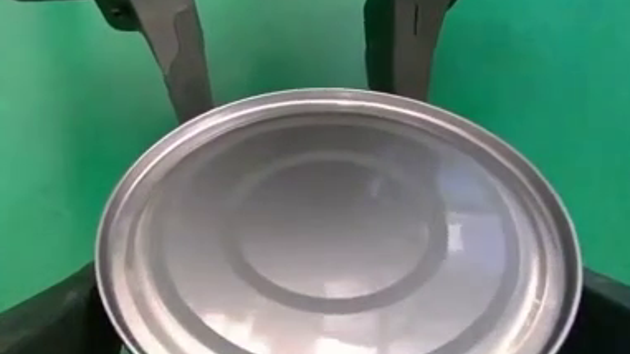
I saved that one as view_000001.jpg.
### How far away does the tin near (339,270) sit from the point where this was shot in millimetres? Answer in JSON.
{"estimate_mm": 89}

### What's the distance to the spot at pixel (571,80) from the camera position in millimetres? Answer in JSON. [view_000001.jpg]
{"estimate_mm": 193}

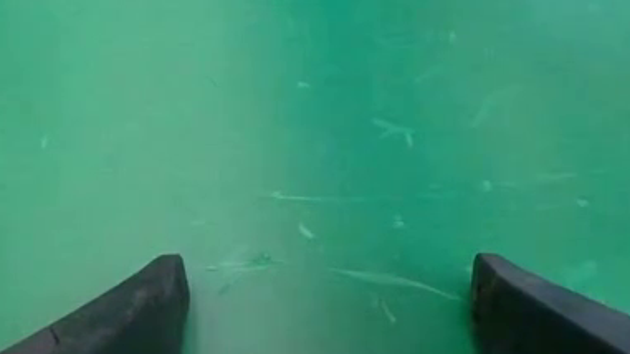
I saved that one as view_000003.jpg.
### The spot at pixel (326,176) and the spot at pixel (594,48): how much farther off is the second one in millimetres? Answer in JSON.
{"estimate_mm": 33}

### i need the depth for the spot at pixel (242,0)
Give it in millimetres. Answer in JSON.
{"estimate_mm": 159}

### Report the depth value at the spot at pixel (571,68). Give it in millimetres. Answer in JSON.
{"estimate_mm": 150}

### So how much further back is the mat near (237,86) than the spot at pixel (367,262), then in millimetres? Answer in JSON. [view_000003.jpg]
{"estimate_mm": 27}

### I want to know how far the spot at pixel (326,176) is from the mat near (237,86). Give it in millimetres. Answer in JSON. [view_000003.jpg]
{"estimate_mm": 36}

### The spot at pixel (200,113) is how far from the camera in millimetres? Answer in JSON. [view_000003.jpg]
{"estimate_mm": 132}

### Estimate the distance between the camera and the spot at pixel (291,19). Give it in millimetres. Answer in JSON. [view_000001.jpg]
{"estimate_mm": 231}

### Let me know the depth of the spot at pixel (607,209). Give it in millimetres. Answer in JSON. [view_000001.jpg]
{"estimate_mm": 144}

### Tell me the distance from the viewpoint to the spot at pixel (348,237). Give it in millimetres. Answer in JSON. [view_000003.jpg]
{"estimate_mm": 114}

